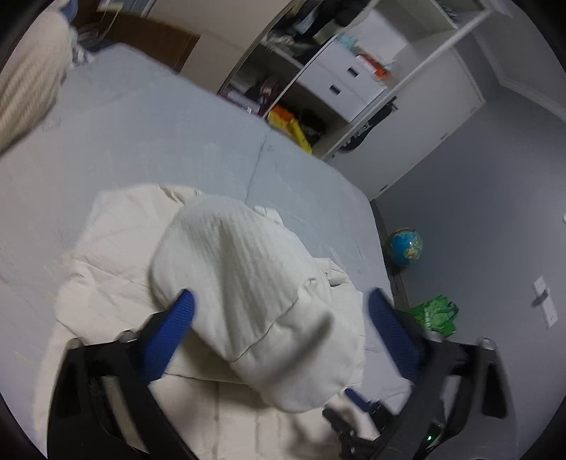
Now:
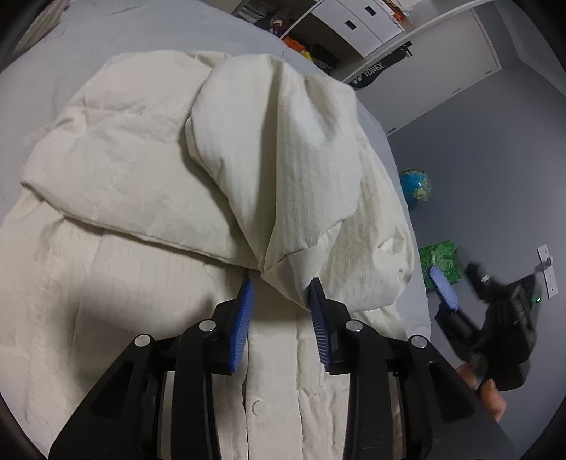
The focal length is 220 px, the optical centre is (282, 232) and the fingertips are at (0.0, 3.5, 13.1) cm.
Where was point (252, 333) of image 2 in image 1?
[220, 414]
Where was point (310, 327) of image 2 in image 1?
[265, 415]
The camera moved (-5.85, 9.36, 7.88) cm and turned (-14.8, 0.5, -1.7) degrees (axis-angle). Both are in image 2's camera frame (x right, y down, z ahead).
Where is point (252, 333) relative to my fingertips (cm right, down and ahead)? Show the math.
Match in image 1: (220, 414)
Lens distortion: too large to triangulate
Depth by eye ≈ 15.6 cm
Right of the camera ≈ -2.3 cm
Down from the camera ≈ 7.8 cm
Offset = (right, down, depth) - fingertips = (-2.3, 7.8, 15.6) - (0.0, 3.5, 13.1) = (-2.3, 4.3, 2.5) cm
Is that point where the fingertips would close? no
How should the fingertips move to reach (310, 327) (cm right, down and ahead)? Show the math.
Match in image 1: (265, 415)
Lens distortion: too large to triangulate
Depth by eye ≈ 18.9 cm
Right of the camera ≈ 2.6 cm
Down from the camera ≈ 8.8 cm
Offset = (right, down, depth) - fingertips = (2.6, 8.8, 18.9) - (0.0, 3.5, 13.1) = (2.6, 5.3, 5.8) cm
Is that point where the fingertips would close? no
